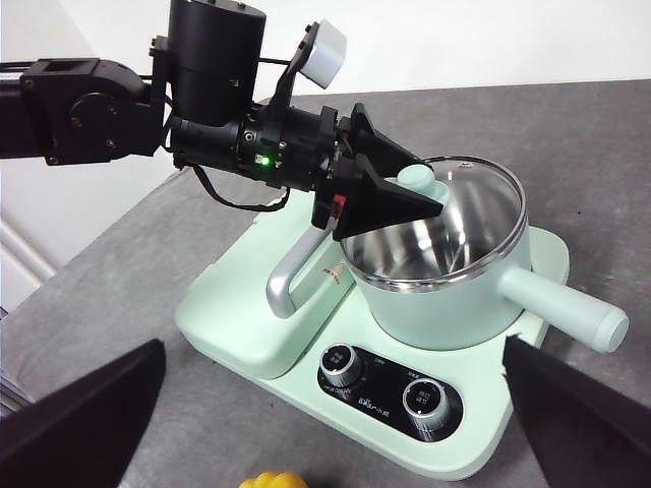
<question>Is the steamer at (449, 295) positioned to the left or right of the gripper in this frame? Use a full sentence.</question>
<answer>With the gripper as reference, the steamer at (449, 295) sits to the right.</answer>
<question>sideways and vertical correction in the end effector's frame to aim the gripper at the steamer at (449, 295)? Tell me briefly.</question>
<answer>Go 0.085 meters to the right and 0.087 meters down.</answer>
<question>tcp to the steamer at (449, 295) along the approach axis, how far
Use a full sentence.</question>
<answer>The forward offset of the steamer at (449, 295) from the gripper's fingertips along the tool axis is 0.198 meters.</answer>
